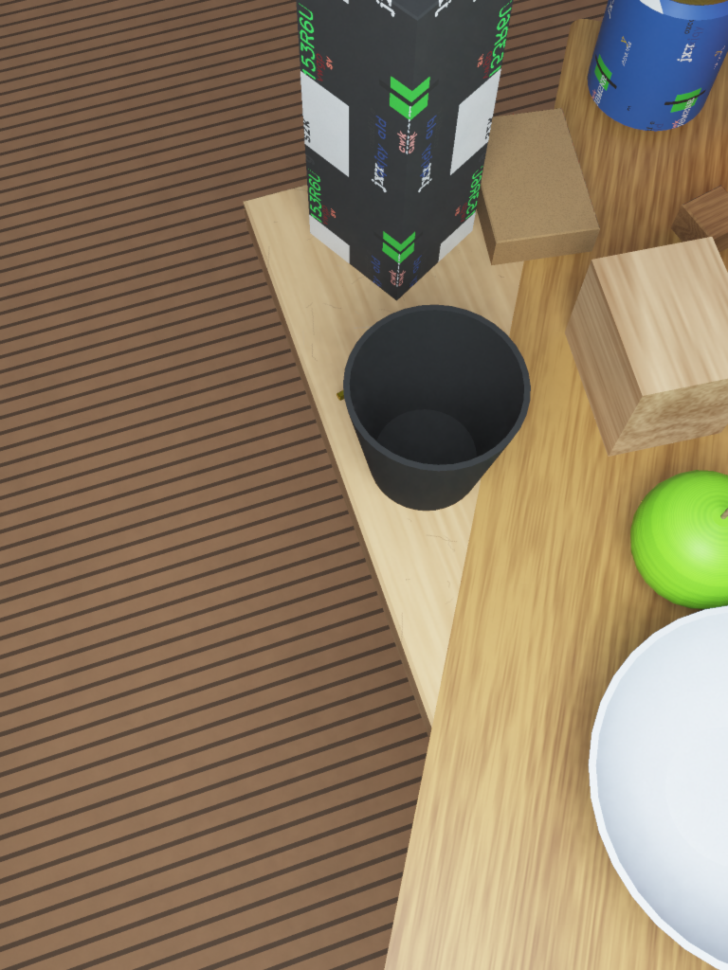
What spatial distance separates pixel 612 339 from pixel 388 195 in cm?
13.3

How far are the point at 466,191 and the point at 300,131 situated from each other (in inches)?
43.61

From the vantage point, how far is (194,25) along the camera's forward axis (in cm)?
166.6

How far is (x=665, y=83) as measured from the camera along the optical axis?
59.3cm

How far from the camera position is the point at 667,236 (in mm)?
606

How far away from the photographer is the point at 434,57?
43.2 cm

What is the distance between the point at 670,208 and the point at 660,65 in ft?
0.265

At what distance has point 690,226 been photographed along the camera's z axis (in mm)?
590

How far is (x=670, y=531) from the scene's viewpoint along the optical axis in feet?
1.562

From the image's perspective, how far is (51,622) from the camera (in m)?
1.283

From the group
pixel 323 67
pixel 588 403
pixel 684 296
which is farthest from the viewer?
pixel 588 403

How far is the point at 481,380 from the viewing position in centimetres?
51.6

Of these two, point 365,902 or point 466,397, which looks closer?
point 466,397

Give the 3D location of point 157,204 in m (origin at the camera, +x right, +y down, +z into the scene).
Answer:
(-0.308, -0.419, 1.530)

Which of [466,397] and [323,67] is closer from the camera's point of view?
[323,67]

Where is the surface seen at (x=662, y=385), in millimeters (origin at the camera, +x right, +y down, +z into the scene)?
(142, -48, 488)

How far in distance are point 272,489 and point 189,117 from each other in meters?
0.641

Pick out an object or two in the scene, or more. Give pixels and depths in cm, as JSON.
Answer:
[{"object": "block", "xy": [704, 218], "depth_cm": 58.3}, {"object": "box", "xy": [534, 190], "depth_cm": 58.9}]
